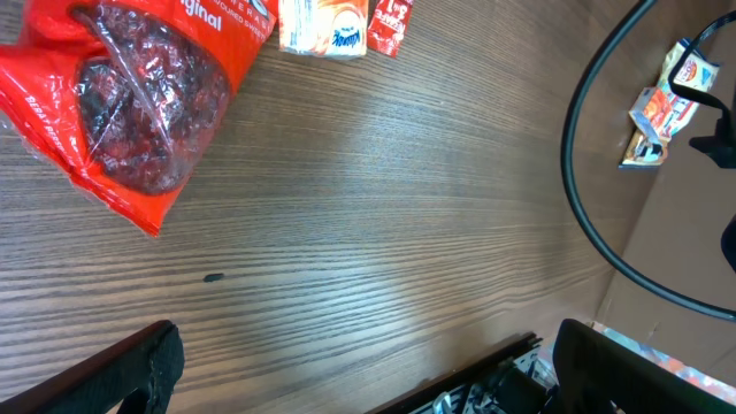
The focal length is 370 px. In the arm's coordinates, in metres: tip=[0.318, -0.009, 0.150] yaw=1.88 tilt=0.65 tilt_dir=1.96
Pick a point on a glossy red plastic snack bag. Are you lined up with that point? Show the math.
Glossy red plastic snack bag: at (123, 69)
Spot straight below the gripper: (195, 174)
Offset right in the image ≈ -0.029 m
Offset up in the image ≈ 0.062 m
Image right, in the arm's axes = (cos(yaw), sin(yaw)) = (cos(1.88), sin(1.88)) = (-0.304, 0.953)
Image up, in the arm's axes = (-sin(yaw), cos(yaw)) = (-0.953, -0.304)
Move = offset right × image right + offset up × image up = -0.029 × (-0.304, 0.953) + 0.062 × (-0.953, -0.304) = (-0.050, -0.046) m
New position = tip + move = (0.318, -0.009) + (-0.050, -0.046) = (0.268, -0.055) m
Length of the move = √((-0.050)² + (-0.046)²) = 0.068 m
Lined up (within 0.02 m)? 0.068 ≥ 0.02, so no
